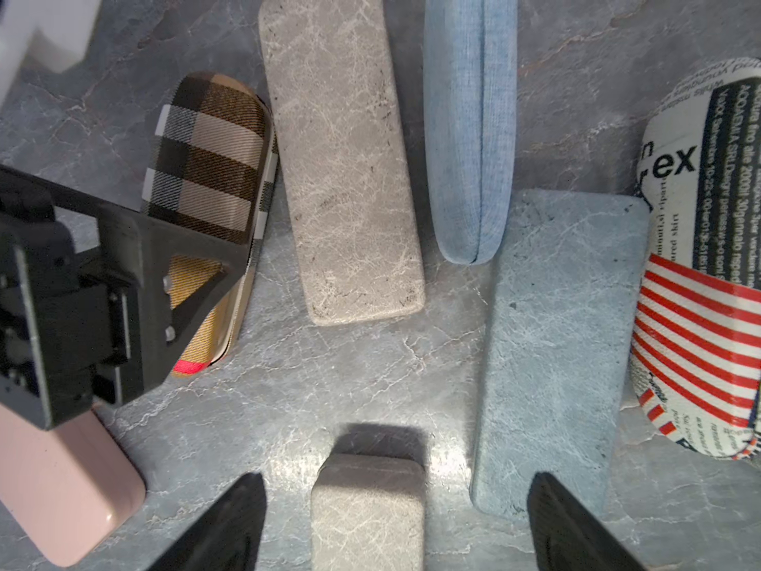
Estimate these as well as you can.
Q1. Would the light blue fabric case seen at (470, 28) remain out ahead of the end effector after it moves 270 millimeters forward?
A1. no

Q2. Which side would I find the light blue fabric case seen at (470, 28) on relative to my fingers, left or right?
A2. The light blue fabric case seen at (470, 28)? right.

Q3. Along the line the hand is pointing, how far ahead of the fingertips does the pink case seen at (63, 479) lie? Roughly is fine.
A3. Roughly 0.09 meters ahead of the tips.

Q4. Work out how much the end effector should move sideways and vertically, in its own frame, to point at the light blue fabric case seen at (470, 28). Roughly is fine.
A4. It's 0.03 meters right and 0.12 meters up.

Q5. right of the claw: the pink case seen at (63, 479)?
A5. no

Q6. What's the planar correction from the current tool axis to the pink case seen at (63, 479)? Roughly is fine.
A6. The gripper should go 0.22 meters left and 0.11 meters down.

